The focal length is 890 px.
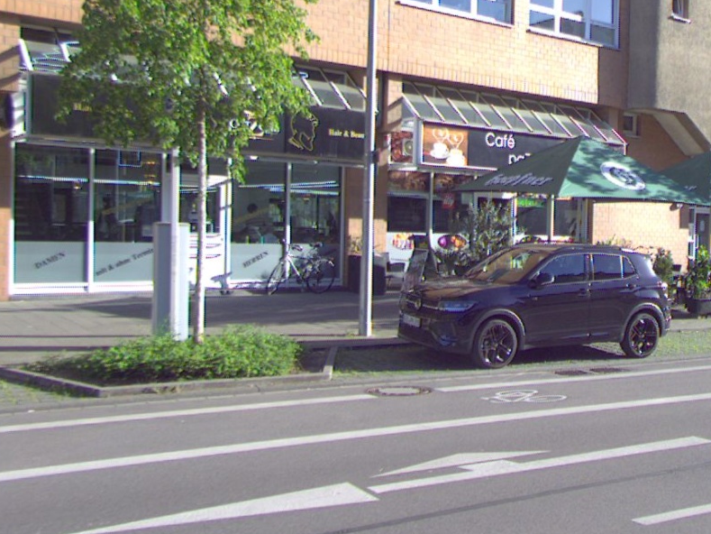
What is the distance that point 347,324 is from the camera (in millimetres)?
14353

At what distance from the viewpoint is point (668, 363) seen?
11889 millimetres

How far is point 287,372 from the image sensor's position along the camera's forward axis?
1049 cm

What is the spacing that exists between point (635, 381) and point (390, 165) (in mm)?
11194

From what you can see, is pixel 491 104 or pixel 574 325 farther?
pixel 491 104

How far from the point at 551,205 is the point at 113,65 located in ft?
48.4

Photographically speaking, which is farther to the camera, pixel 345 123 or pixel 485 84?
pixel 485 84

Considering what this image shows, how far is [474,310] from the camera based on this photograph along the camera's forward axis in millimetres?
11429

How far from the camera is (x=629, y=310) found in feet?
40.5

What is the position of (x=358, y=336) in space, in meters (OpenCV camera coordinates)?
(0.09, 0.98, 13.17)

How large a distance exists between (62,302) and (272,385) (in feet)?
24.2

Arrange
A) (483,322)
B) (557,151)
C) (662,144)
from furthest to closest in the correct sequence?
(662,144) > (557,151) > (483,322)

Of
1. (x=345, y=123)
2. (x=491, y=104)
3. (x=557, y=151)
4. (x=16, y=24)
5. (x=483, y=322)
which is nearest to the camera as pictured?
(x=483, y=322)

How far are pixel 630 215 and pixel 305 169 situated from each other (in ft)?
31.4

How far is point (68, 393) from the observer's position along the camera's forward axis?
9622 mm

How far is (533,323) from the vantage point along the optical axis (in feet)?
38.5

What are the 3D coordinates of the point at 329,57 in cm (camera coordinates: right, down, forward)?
(-49, -421, 1888)

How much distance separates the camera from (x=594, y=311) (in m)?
12.2

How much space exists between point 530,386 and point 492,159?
11.3 meters

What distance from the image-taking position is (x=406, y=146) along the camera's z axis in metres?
21.0

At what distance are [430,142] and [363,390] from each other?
10.6 meters

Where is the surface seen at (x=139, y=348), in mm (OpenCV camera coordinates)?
(-2348, 871, 10462)

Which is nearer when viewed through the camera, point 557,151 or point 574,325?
point 574,325
